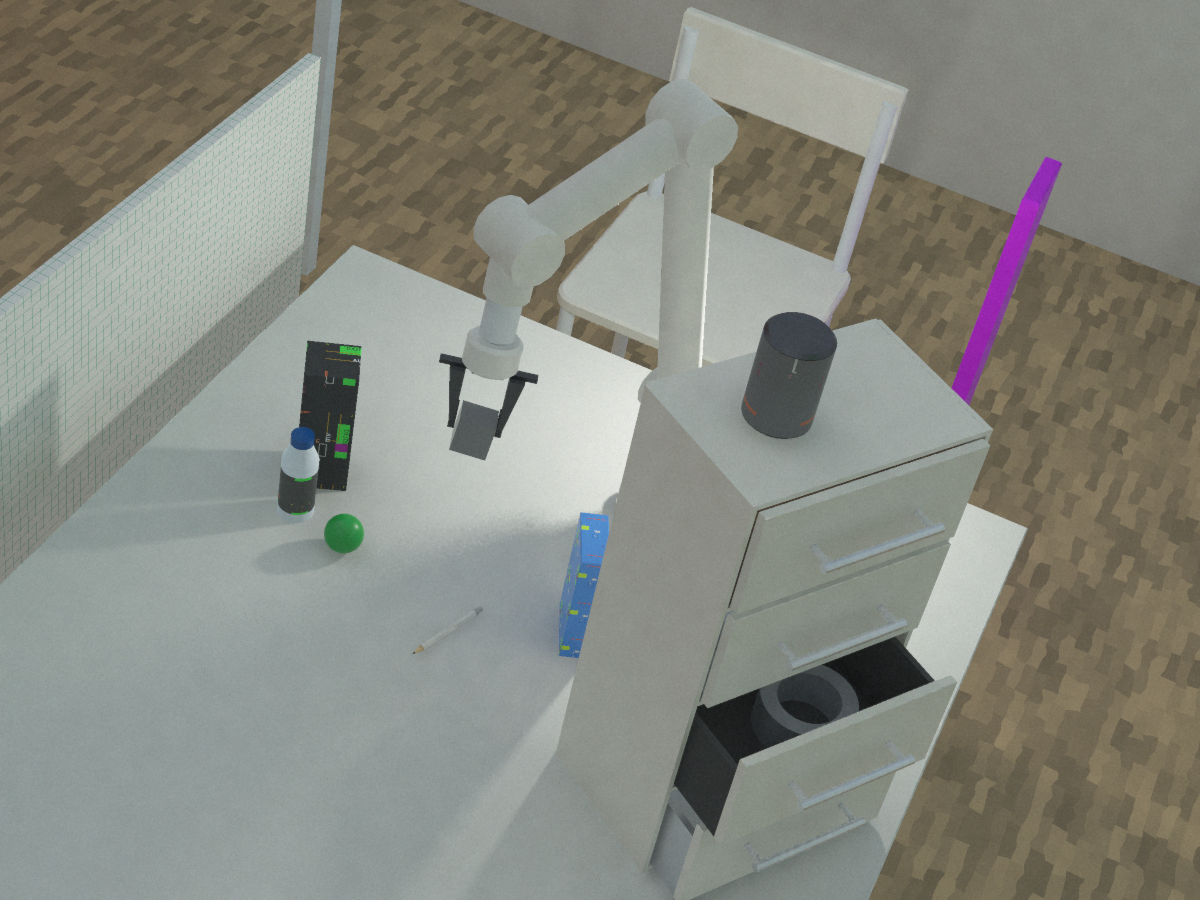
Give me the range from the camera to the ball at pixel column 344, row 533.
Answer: 257 cm.
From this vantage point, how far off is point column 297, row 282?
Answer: 320 cm.
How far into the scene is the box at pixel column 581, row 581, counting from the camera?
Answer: 245 cm.
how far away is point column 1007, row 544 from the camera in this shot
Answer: 284 cm.
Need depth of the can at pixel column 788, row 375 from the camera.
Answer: 195 cm.
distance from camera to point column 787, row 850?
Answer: 226 cm.
